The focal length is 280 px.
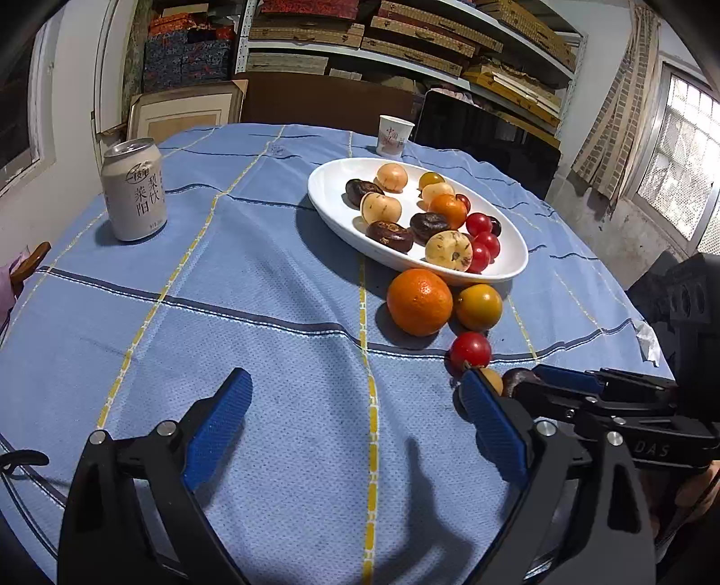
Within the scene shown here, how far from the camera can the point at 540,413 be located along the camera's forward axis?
0.120 metres

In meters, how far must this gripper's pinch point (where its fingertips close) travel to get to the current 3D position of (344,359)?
0.033

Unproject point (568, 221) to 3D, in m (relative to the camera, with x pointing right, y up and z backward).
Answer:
(1.367, 0.484, -1.344)

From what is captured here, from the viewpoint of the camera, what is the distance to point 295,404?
0.458 ft

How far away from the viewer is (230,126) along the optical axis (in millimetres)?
511

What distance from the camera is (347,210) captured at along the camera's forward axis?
0.286 m

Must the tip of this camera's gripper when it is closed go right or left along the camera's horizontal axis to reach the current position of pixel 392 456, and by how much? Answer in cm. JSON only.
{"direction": "right", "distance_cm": 2.0}

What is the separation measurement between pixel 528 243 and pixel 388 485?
384mm

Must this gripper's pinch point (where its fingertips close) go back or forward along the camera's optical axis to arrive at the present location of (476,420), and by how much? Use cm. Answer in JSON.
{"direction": "back", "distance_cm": 3.9}

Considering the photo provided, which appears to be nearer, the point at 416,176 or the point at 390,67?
the point at 416,176

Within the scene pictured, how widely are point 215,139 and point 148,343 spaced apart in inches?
18.72

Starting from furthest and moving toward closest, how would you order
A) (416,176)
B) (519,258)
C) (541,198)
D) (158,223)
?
(541,198)
(416,176)
(519,258)
(158,223)

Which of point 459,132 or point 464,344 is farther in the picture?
point 459,132

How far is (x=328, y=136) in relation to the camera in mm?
538

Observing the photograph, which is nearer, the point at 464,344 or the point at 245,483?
the point at 245,483

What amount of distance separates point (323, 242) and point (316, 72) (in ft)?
4.257

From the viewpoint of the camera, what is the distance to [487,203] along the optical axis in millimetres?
344

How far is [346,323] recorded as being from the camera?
0.617 ft

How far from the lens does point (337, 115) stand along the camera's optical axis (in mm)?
1131

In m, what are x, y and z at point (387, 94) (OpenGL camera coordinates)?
(0.156, 0.994, -1.092)

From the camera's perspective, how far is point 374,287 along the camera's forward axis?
222 mm

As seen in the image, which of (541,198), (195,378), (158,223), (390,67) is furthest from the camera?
(541,198)

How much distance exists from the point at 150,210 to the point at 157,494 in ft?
0.807

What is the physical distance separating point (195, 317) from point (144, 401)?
69mm

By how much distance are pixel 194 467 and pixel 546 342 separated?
277mm

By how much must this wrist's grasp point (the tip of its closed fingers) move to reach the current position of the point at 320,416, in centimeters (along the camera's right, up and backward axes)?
(-1.9, -2.9, -0.7)

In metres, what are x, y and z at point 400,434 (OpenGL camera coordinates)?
(0.025, -0.076, -0.139)
